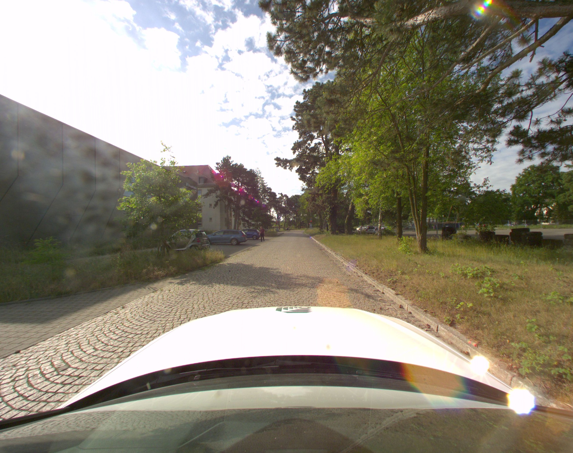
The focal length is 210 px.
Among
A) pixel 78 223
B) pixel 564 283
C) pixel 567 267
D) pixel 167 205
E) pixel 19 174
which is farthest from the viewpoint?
pixel 78 223

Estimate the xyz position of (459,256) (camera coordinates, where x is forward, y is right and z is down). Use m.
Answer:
(8.33, 6.55, 1.19)

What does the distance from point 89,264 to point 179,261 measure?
104 inches

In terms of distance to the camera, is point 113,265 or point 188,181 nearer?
point 113,265

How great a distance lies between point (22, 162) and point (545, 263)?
2788cm

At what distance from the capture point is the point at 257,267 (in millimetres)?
8417

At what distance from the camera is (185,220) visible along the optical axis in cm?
1084

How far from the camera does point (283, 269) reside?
7.90 m

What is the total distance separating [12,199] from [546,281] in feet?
84.9

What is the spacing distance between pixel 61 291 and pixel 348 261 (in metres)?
9.06

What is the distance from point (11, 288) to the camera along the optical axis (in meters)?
5.02

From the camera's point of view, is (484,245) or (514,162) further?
(484,245)

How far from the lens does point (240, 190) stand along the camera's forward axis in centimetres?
4853

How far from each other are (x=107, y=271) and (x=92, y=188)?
62.7 feet

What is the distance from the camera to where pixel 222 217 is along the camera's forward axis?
53889mm

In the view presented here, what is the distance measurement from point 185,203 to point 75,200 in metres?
15.2

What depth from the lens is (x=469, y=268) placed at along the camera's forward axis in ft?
17.0

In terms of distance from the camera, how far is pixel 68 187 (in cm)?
1767

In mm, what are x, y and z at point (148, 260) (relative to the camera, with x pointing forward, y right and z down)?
(8719, -5763, 1403)

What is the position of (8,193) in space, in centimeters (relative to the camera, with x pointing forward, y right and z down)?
(1402, -1847, -206)

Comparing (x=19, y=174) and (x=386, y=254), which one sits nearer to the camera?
(x=386, y=254)

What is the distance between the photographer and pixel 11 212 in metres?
14.2

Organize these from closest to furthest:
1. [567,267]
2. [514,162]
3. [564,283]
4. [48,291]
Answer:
[564,283]
[48,291]
[567,267]
[514,162]
